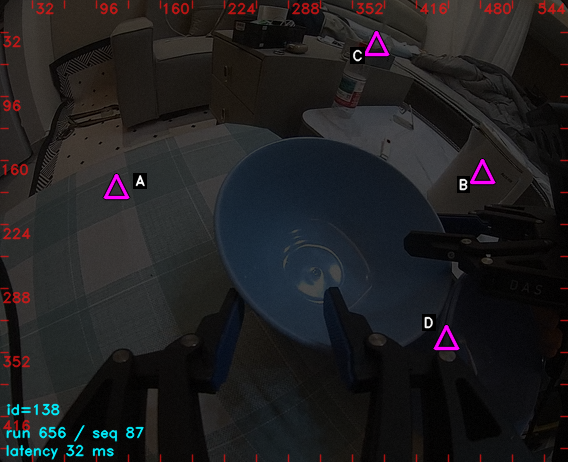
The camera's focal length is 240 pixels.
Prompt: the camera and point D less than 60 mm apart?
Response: No.

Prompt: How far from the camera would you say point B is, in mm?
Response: 323 mm.

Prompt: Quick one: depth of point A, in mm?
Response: 228 mm.

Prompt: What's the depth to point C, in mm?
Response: 580 mm.

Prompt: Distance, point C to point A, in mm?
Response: 841 mm.

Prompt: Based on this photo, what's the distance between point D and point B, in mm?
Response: 394 mm.

